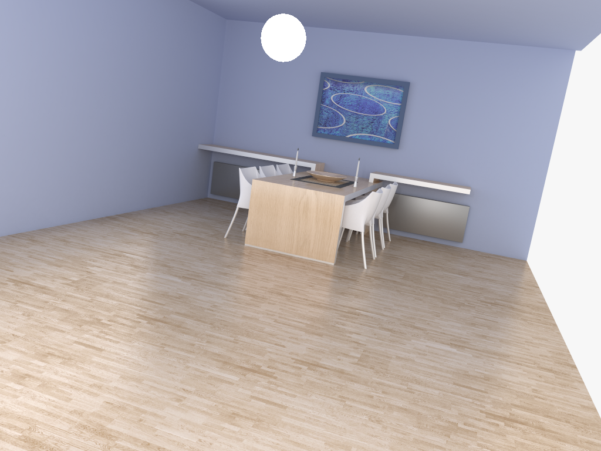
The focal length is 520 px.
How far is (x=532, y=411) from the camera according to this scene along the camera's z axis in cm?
286

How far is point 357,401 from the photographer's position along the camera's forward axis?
2699mm

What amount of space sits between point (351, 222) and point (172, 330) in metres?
2.58

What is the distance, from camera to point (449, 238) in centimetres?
711

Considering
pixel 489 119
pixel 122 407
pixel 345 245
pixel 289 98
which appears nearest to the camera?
pixel 122 407

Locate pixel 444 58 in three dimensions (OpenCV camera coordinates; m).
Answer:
(1.90, -2.21, 6.88)

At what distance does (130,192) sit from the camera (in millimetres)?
6331

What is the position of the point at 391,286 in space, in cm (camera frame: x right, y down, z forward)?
(84, 57, 484)

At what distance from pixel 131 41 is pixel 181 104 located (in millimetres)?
1298

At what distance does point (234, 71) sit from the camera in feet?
25.7

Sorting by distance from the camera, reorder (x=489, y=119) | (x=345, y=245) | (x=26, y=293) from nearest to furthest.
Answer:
(x=26, y=293) < (x=345, y=245) < (x=489, y=119)

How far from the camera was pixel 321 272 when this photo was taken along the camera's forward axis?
4.97 meters

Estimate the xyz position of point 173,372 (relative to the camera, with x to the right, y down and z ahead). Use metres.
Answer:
(-0.67, 0.77, 2.73)

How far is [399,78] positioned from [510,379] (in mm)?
4870

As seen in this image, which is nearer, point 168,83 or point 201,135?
point 168,83

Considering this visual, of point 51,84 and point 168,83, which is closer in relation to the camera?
point 51,84

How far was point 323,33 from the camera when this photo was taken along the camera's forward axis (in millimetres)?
7328

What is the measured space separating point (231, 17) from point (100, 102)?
2.84 metres

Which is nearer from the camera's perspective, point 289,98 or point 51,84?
point 51,84

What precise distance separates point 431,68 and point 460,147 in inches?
44.1

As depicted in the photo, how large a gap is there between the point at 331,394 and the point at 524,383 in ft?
4.29

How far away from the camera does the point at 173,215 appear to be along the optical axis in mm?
6582

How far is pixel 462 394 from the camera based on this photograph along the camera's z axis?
2.94 meters
